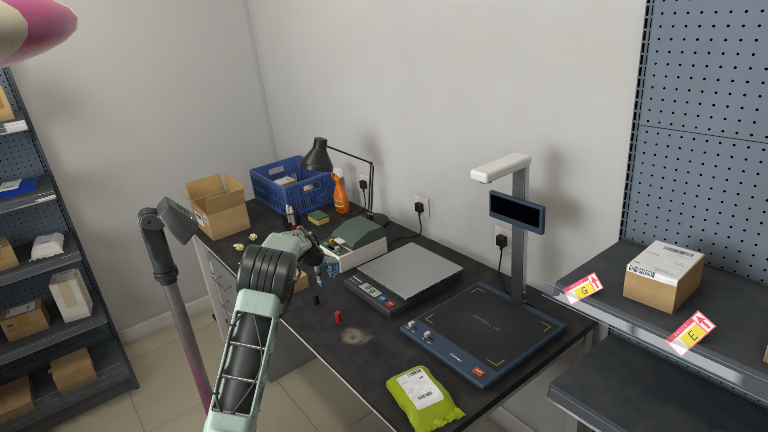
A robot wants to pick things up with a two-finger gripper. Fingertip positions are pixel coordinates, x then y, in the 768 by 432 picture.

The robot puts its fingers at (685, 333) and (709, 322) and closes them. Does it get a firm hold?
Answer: Yes

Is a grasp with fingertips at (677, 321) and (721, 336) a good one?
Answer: Yes

